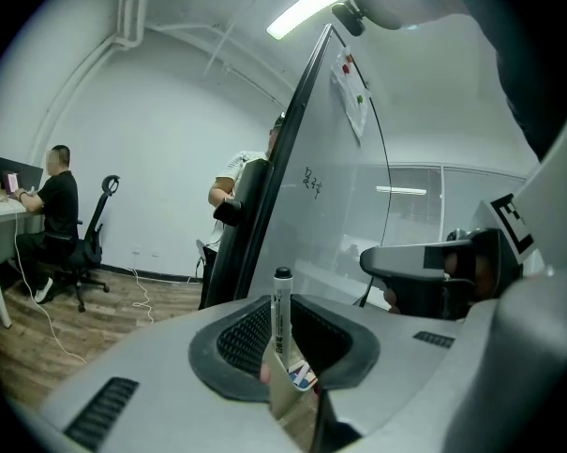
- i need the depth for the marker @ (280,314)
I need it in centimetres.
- 10 centimetres
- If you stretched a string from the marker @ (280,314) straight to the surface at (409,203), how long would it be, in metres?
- 2.11 metres
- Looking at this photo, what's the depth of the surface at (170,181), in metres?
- 1.45 metres
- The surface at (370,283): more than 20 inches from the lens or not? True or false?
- true
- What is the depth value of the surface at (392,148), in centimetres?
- 163 centimetres
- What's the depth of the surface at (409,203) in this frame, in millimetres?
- 1439 millimetres
